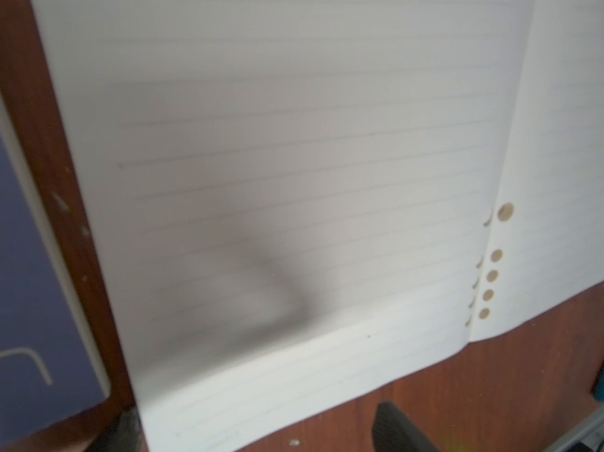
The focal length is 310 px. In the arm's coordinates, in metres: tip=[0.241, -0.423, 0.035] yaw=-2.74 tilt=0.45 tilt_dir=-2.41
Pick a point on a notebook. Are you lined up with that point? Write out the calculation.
Notebook: at (370, 136)
Going straight down, the gripper lands at: (244, 371)
Gap right in the picture: about 0.042 m
Gap up in the picture: about 0.073 m
Picture right, in the arm's axes = (cos(yaw), sin(yaw)) = (cos(-2.74), sin(-2.74)) = (-0.920, -0.391)
Picture up, in the arm's axes = (-sin(yaw), cos(yaw)) = (0.391, -0.920)
Move = gap right * picture right + gap up * picture up = 0.042 * (-0.920, -0.391) + 0.073 * (0.391, -0.920) = (-0.010, -0.084) m
Goal = tip + move = (0.241, -0.423) + (-0.010, -0.084) = (0.231, -0.507) m
Distance to move = sqrt((-0.010)^2 + (-0.084)^2) = 0.085 m
Lined up (within 0.02 m)? 0.085 >= 0.02, so no
